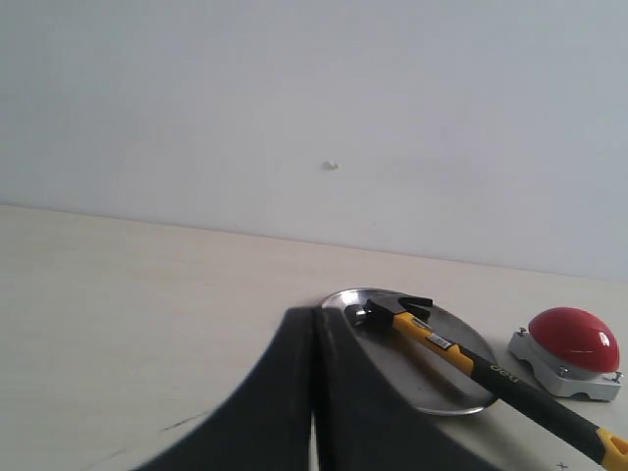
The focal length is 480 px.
Measured from the camera, the spot at (97, 201) is 0.659 m away.
As for the spot at (317, 392) and the spot at (506, 34), the farther away is the spot at (506, 34).
The range from the camera to the spot at (380, 213) is 0.728 m.
The estimated depth of the spot at (423, 27) from the camera is 0.627 m.
The distance from the camera to the spot at (476, 297) comes out to 0.670 m.
From where the picture was taken, the spot at (519, 158) is about 0.725 m away.
The spot at (423, 27) lies at a distance from the spot at (317, 392) of about 0.612 m.
